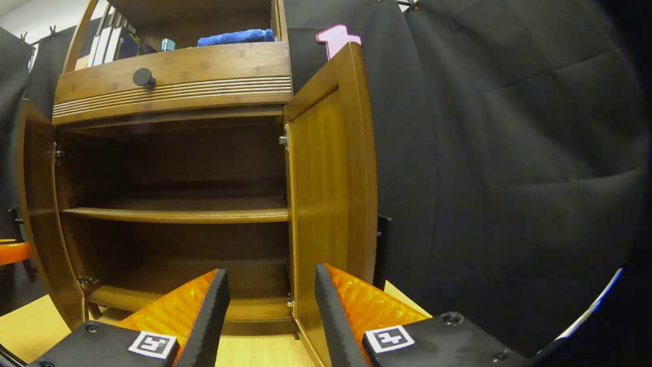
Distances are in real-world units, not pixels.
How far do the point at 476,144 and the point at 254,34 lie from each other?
35.73 inches

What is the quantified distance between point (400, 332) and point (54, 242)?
2.245ft

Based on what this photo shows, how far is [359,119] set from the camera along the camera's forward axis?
0.717 ft

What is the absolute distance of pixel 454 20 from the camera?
2.762 ft

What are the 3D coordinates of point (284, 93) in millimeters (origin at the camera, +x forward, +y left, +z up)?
(464, 76, 197)

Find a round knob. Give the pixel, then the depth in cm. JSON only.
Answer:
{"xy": [143, 77], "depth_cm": 36.0}

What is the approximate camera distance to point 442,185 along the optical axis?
3.493 feet

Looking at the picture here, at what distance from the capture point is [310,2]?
3.109 ft

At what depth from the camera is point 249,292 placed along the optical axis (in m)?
0.667

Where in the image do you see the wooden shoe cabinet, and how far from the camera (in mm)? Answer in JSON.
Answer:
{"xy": [175, 81], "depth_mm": 412}

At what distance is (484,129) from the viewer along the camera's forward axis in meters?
0.861

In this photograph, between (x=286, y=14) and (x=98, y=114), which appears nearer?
(x=98, y=114)

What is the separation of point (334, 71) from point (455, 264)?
3.540 ft

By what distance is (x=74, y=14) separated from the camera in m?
0.597

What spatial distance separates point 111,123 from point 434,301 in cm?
143.5

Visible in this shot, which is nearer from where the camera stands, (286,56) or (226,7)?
(286,56)

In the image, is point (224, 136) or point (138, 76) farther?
point (224, 136)

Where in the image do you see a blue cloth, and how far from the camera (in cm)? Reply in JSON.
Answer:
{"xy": [235, 37], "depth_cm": 47.3}

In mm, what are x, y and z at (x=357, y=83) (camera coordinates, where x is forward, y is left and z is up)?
(213, -32, 99)

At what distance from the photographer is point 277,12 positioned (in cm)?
50.6
